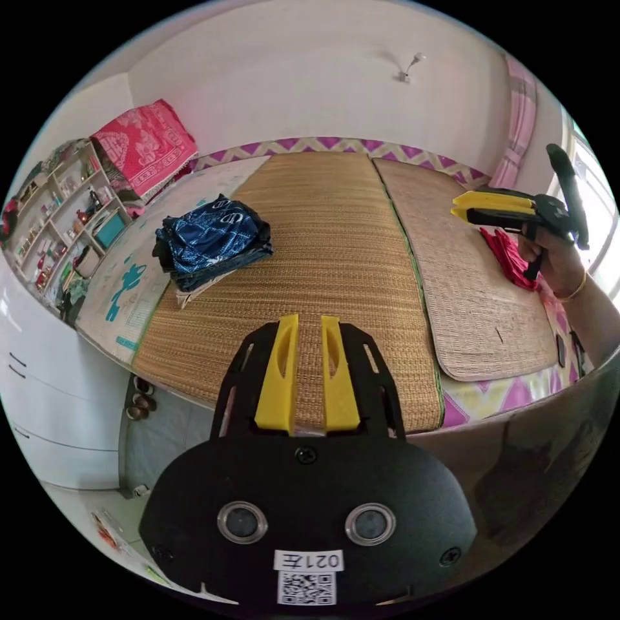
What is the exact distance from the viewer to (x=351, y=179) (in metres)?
0.929

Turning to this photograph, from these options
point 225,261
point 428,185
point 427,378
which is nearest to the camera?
point 427,378

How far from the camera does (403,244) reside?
0.618 m

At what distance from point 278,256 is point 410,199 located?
2.786 ft

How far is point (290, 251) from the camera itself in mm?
610

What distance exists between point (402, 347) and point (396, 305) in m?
0.128

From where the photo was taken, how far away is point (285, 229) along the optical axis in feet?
2.222

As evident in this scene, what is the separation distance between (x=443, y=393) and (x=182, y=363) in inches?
27.67

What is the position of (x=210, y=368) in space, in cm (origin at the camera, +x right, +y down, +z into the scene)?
(-26.5, 14.0, 41.7)

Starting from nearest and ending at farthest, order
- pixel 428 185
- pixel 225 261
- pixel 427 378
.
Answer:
pixel 427 378 → pixel 225 261 → pixel 428 185

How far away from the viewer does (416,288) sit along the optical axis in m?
0.518

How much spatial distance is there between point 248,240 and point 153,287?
50.2 cm

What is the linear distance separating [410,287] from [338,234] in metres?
0.328

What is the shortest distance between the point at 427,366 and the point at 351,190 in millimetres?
932

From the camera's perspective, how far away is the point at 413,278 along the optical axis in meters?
0.537

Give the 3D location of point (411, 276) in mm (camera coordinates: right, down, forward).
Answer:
(326, -126, 541)

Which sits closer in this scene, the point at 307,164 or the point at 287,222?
the point at 287,222

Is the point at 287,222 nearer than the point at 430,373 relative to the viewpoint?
No

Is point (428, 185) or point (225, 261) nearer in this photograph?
point (225, 261)

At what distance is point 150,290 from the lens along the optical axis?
57.1 cm

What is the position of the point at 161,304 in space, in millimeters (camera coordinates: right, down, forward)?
(-556, -36, 530)

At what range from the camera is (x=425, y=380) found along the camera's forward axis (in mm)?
382

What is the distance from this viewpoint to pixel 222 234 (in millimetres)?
460
